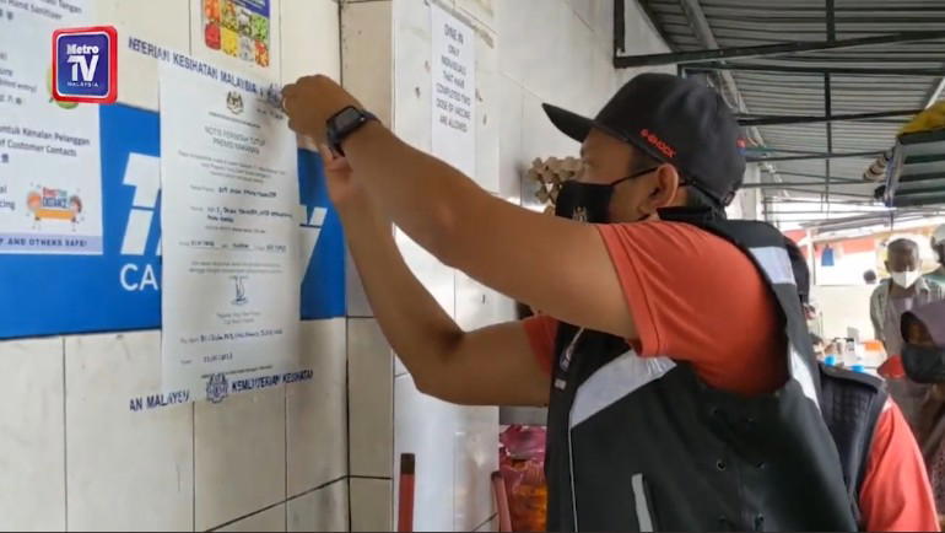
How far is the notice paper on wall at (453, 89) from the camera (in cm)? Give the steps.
Endpoints: (452, 15), (452, 164)
Actual size ≈ 27.1 cm
Size in the image = 164 - 15 = 149 px
Focal length ≈ 900 px
Distance = focal length * actual size / size in the image = 900 * 27.1 / 149 = 163.7 cm
